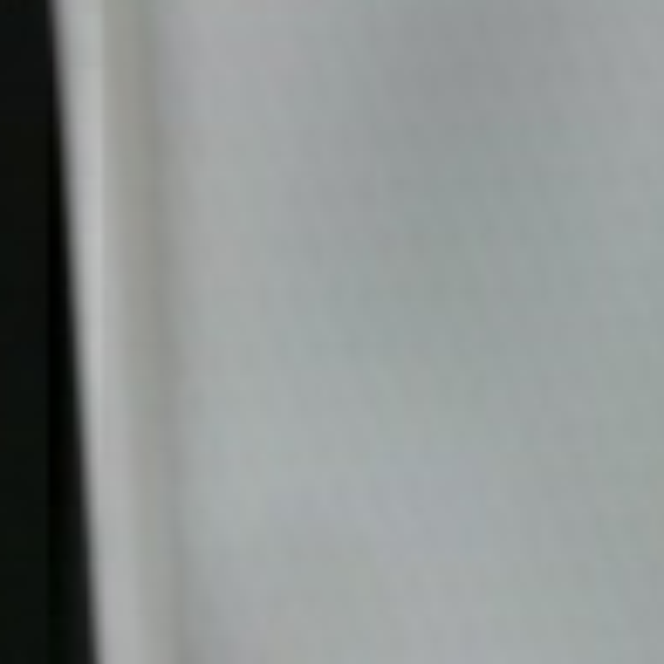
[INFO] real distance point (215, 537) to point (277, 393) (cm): 2
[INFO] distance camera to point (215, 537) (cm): 22
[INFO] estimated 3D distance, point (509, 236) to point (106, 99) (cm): 7
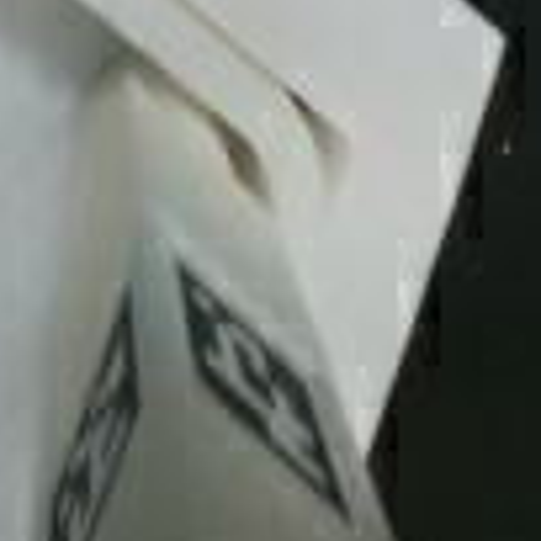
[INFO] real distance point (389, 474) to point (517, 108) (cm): 5
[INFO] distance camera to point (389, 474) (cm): 20
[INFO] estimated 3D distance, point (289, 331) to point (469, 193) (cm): 8
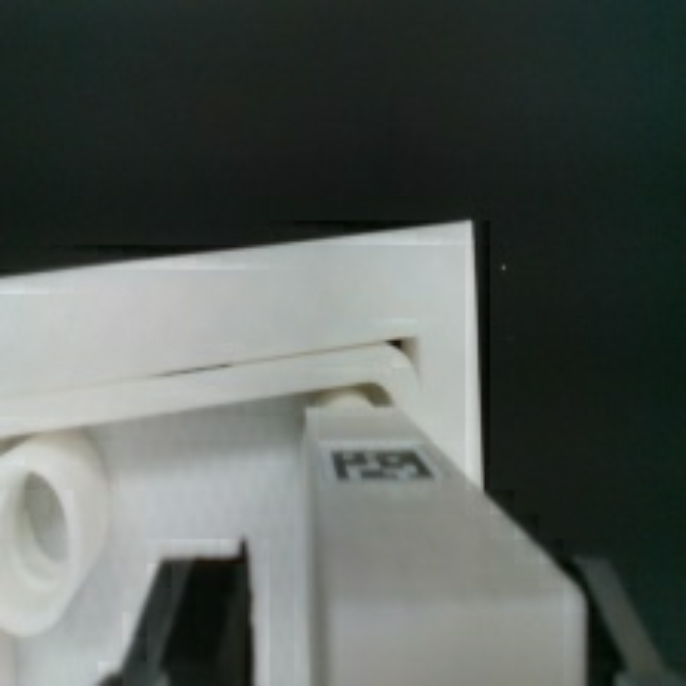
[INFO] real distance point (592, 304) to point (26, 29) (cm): 22
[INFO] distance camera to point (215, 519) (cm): 18
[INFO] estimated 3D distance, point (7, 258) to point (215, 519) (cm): 9
